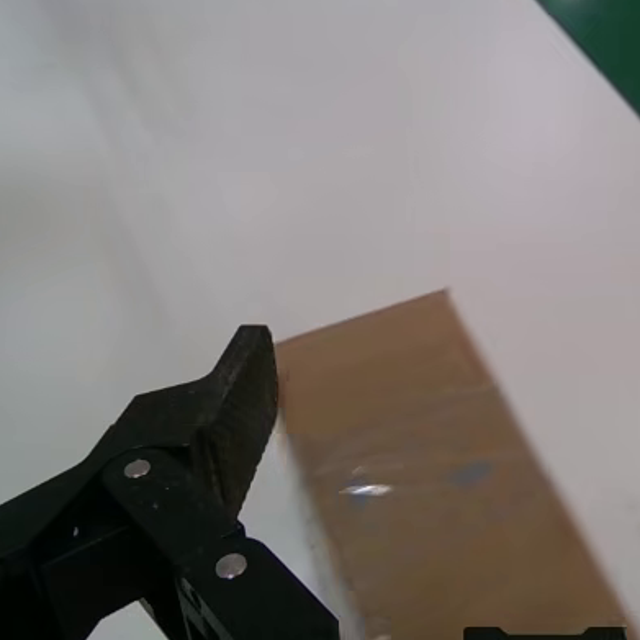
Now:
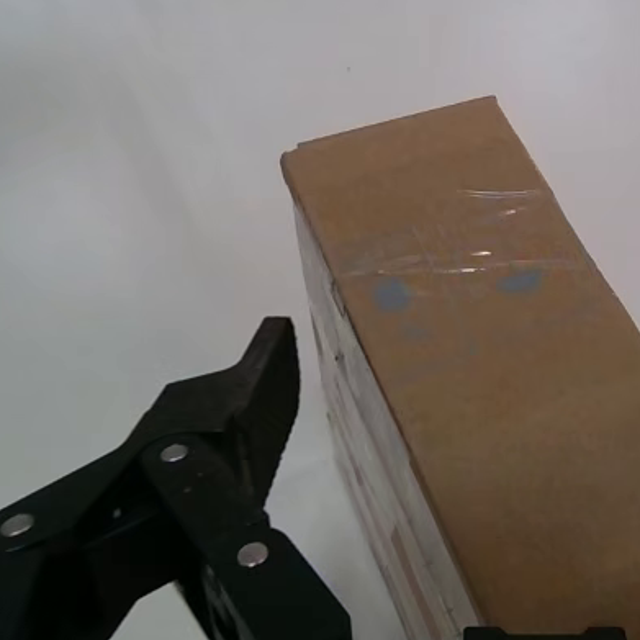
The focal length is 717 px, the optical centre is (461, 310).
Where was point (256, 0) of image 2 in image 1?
[247, 118]
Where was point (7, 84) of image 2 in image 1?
[7, 196]
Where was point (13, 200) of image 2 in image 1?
[8, 311]
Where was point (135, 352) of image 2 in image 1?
hidden
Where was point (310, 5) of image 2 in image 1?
[298, 123]
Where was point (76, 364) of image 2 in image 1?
hidden
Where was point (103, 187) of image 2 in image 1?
[95, 298]
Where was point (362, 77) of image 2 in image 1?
[346, 193]
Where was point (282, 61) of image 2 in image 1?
[270, 176]
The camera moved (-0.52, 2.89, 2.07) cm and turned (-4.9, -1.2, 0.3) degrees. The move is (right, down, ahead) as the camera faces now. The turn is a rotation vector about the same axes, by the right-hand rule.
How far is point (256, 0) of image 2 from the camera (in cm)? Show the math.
In image 1: (247, 118)
Lens distortion: small
With the camera's turn undone = (247, 118) rotated by (4.9, 1.2, -0.3) degrees = (257, 53)
Shift in y = 53 - 0 = 53 px
Pixels from centre = 53 - 310 = -257 px
Depth = (focal length * move down - pixels from centre * move ahead) / shift = (717 * 2.89 - (-257) * 2.07) / 53 = (2072.13 - (-531.99)) / 53 = 2604.12 / 53 = 49.1 cm
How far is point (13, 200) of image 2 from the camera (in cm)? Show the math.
In image 1: (8, 311)
Lens distortion: small
With the camera's turn undone = (8, 311) rotated by (4.9, 1.2, -0.3) degrees = (27, 252)
Shift in y = 252 - 200 = 52 px
Pixels from centre = 252 - 310 = -58 px
Depth = (focal length * move down - pixels from centre * move ahead) / shift = (717 * 2.89 - (-58) * 2.07) / 52 = (2072.13 - (-120.06)) / 52 = 2192.19 / 52 = 42.2 cm
